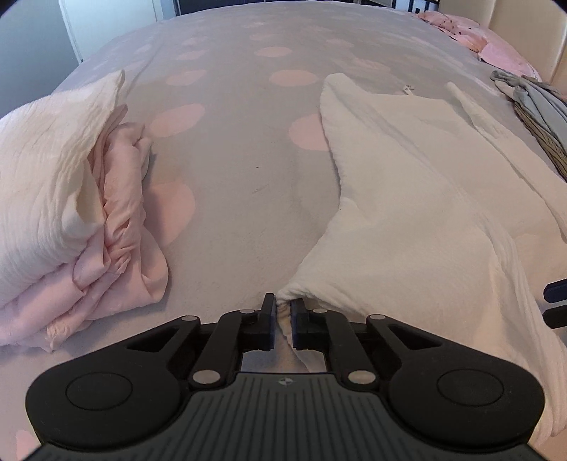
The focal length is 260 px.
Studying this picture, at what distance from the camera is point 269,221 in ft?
0.688

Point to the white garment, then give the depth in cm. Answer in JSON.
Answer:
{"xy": [418, 198], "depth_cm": 19.6}

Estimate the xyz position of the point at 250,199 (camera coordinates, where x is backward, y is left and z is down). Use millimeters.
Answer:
(-221, 29, -32)

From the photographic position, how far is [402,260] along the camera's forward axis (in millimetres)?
163

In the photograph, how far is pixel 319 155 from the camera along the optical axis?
25.2 centimetres

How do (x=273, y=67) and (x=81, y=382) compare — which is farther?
(x=273, y=67)

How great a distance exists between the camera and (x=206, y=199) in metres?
0.222

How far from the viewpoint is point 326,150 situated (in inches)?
10.05

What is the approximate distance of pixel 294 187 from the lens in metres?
0.229

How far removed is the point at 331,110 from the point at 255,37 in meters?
0.426

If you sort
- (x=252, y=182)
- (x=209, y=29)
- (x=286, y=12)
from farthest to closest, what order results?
(x=286, y=12)
(x=209, y=29)
(x=252, y=182)

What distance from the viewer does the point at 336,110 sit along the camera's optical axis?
0.266 meters

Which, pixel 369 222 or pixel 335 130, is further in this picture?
pixel 335 130

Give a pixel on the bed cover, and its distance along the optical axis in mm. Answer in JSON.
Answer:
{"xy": [230, 149], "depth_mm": 257}

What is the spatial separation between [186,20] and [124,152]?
102.8cm

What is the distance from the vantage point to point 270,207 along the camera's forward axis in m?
0.217

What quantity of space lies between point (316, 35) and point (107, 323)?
0.695 metres

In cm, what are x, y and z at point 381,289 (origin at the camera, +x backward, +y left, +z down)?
(-15.0, -5.8, 3.1)

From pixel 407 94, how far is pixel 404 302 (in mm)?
350
